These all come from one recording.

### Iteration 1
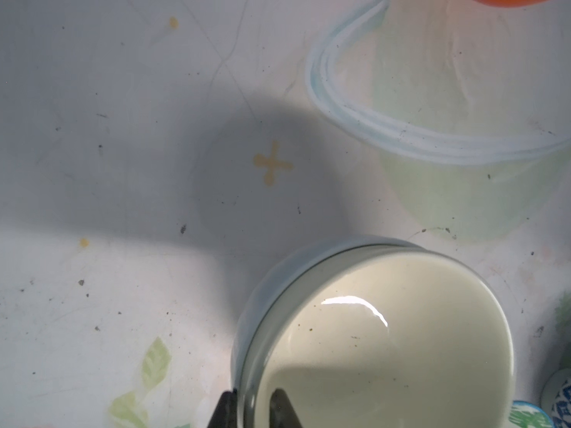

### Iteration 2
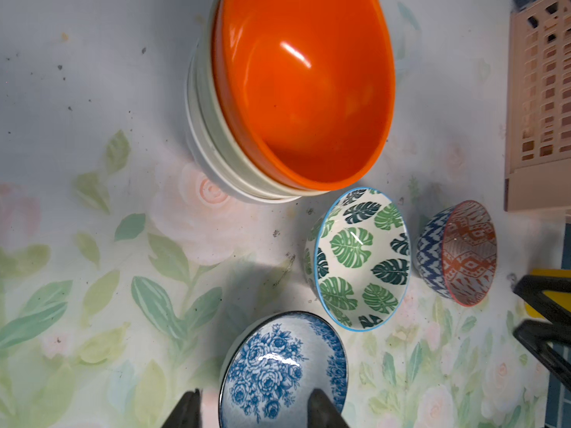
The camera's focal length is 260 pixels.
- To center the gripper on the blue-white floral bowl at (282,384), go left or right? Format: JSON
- {"value": "right"}
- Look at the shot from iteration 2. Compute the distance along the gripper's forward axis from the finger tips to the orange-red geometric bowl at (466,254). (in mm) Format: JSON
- {"value_mm": 244}
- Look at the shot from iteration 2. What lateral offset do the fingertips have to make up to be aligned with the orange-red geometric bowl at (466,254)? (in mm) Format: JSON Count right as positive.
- {"right_mm": 287}
